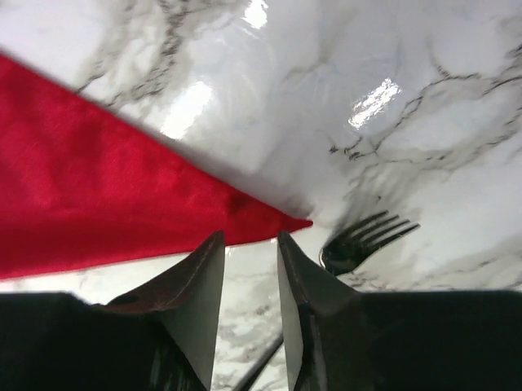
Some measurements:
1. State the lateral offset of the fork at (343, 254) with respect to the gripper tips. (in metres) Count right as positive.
0.050
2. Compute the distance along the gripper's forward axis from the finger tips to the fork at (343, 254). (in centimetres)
0.8
